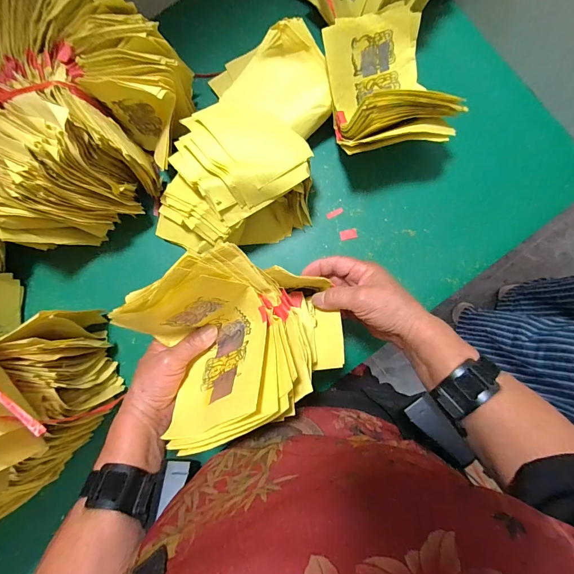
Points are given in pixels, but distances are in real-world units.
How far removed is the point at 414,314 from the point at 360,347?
14.8 centimetres

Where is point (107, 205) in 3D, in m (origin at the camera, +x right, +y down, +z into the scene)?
(-0.223, -0.102, 0.429)

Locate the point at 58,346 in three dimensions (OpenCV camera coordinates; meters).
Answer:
(-0.258, 0.067, 0.392)

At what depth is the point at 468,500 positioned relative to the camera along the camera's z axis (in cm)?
16.0

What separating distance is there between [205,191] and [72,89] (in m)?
0.18

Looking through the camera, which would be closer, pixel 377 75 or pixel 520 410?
pixel 520 410

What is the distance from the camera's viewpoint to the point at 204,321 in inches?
14.68

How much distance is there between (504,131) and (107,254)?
24.14 inches

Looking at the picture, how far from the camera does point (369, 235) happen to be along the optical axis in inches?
19.07

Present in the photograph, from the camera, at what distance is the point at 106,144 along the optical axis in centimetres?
36.6

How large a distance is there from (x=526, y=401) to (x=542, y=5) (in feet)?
1.62

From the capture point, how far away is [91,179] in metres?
0.40

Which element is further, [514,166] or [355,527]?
[514,166]

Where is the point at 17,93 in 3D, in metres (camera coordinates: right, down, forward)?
(-0.288, -0.207, 0.371)

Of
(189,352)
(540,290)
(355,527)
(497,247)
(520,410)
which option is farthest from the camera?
(540,290)

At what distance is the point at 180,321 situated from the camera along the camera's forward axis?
0.35 m

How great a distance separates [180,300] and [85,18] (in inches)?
13.03

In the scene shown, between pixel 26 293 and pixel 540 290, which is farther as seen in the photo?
pixel 540 290

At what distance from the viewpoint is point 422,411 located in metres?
0.31

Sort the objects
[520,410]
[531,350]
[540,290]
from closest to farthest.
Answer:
[520,410]
[531,350]
[540,290]

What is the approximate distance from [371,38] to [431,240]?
0.899 ft

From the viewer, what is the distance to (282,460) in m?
0.24

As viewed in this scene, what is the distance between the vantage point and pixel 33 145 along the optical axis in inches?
13.46
